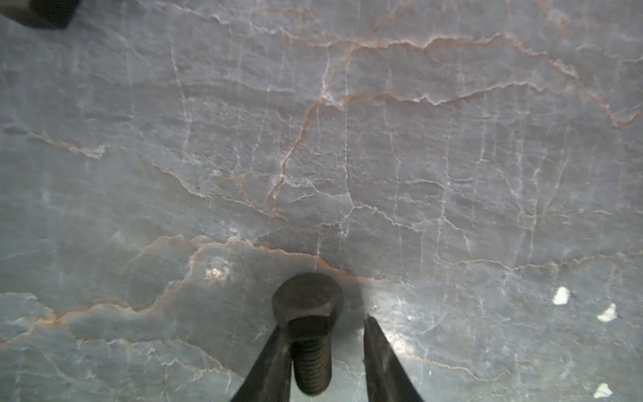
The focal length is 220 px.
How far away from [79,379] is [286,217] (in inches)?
4.19

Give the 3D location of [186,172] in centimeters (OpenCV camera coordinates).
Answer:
(-5.7, -1.0, 8.9)

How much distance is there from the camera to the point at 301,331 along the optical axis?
0.263ft

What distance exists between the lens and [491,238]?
103mm

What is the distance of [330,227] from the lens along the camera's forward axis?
0.316ft

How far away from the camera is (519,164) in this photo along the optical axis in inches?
3.98

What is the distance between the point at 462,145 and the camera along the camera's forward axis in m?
0.098

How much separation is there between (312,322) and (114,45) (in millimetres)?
119

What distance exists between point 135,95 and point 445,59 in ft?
0.405

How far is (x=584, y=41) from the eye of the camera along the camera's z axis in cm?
9.8

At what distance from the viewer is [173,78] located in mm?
85

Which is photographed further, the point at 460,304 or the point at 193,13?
the point at 460,304

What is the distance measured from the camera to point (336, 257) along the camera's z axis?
0.098 m

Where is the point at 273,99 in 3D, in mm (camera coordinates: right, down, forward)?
(-22, -37, 89)

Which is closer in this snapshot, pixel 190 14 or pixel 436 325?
pixel 190 14

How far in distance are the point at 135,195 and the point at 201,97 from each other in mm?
44

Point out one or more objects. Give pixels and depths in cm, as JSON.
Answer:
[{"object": "black bolt", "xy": [308, 334], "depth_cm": 8.0}]
